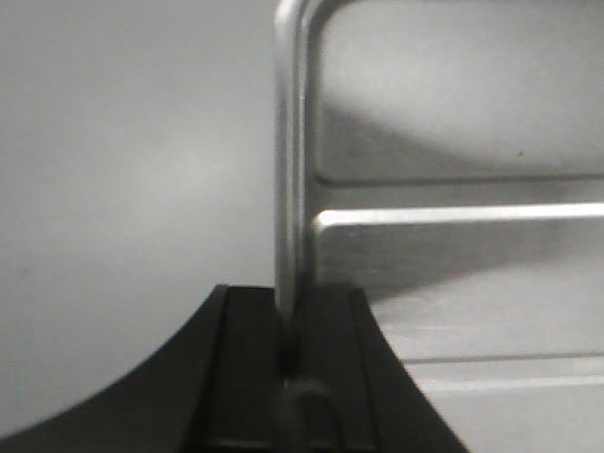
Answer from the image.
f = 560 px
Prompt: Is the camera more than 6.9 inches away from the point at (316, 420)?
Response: nope

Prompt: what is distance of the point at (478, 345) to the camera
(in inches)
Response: ~5.8 inches

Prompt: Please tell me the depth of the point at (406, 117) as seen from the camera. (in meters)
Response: ~0.122 meters

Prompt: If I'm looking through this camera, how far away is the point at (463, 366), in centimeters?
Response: ~15.1 centimeters

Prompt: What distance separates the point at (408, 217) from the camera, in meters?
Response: ~0.128 meters

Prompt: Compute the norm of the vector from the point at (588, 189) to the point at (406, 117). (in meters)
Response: ~0.049 meters

